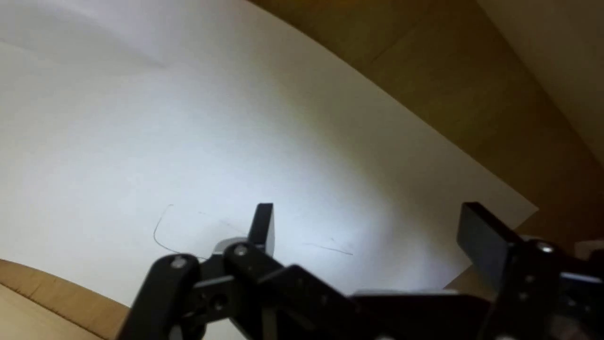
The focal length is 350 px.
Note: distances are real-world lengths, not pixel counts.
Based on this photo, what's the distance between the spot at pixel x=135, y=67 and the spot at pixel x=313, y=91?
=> Roughly 0.084 metres
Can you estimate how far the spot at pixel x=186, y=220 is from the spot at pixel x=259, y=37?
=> Roughly 0.115 metres
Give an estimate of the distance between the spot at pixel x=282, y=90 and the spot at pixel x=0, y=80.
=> Roughly 0.133 metres
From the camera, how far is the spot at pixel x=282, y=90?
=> Roughly 0.168 metres
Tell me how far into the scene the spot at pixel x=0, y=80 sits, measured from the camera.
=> Roughly 0.164 metres
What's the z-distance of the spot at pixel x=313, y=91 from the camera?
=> Roughly 0.169 metres
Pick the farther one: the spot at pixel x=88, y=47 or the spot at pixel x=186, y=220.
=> The spot at pixel x=186, y=220
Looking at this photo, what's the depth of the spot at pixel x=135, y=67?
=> Roughly 0.161 metres
